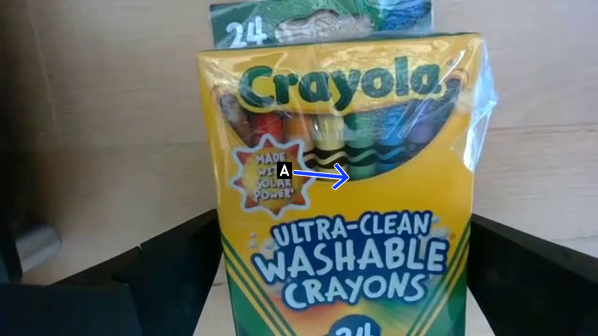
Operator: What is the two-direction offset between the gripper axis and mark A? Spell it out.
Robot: Right: zero centimetres and up: three centimetres
